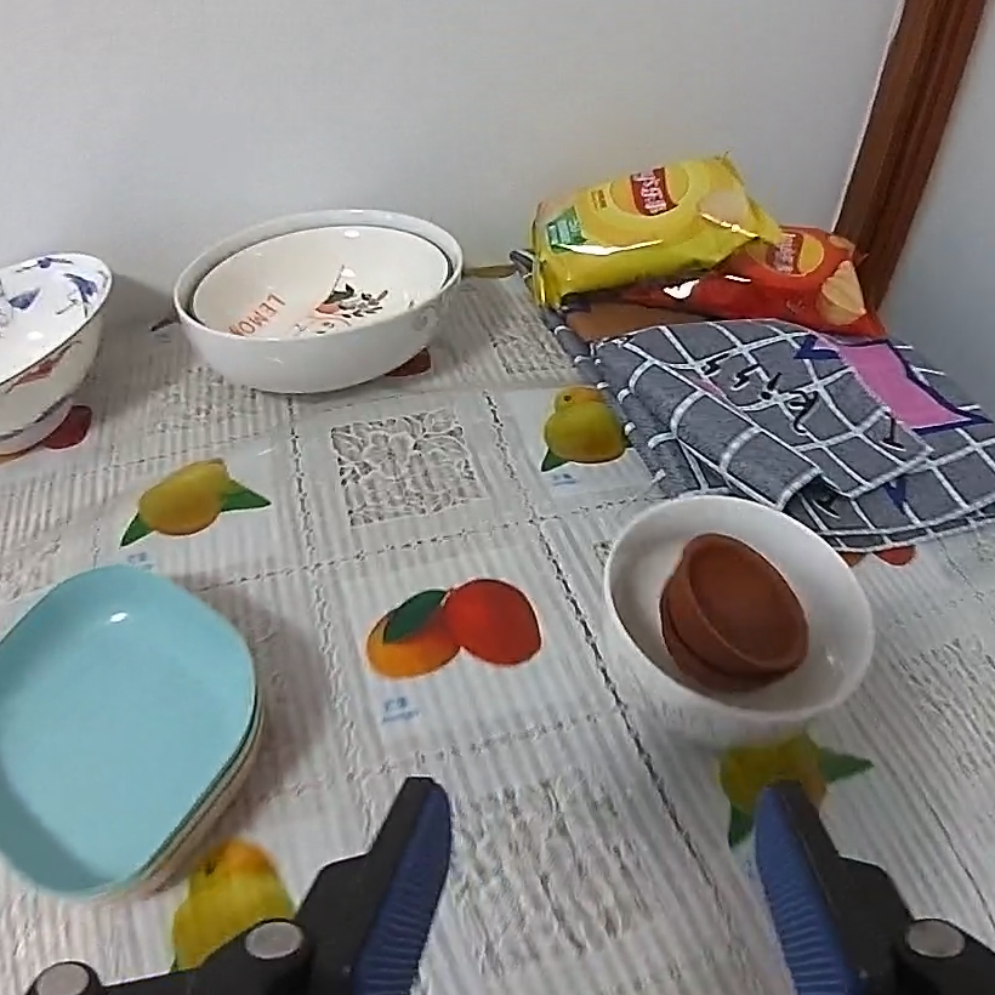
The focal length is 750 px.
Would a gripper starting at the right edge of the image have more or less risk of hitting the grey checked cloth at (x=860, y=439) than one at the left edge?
more

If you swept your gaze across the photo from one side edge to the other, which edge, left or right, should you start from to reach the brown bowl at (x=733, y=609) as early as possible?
right

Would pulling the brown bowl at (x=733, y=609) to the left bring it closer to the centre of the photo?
yes

